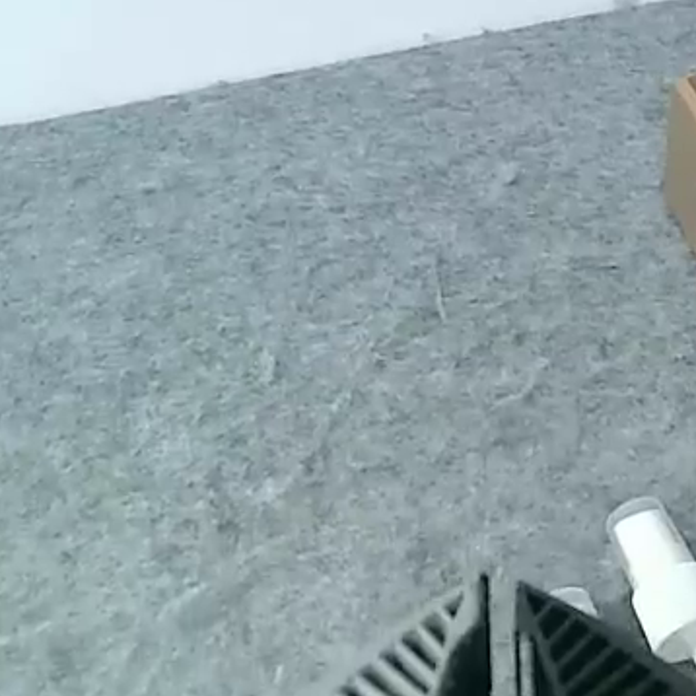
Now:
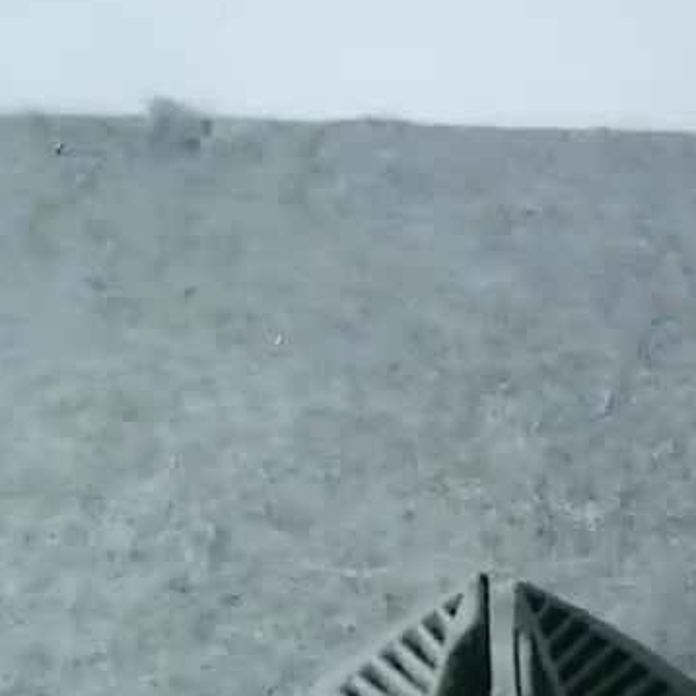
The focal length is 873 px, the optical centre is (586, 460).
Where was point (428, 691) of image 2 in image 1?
on the gripper
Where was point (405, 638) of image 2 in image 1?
on the gripper
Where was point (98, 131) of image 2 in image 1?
out of view
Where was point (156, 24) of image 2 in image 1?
out of view
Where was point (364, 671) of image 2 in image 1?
on the gripper
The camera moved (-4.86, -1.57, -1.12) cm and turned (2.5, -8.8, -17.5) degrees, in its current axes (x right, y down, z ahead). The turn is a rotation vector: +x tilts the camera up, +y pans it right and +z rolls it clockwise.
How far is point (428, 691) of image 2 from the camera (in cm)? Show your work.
Match in image 1: it moves with the camera, so can't triangulate
Estimated depth: about 10.1 cm
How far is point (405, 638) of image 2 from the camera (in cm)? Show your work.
Match in image 1: it moves with the camera, so can't triangulate
Estimated depth: about 11.3 cm
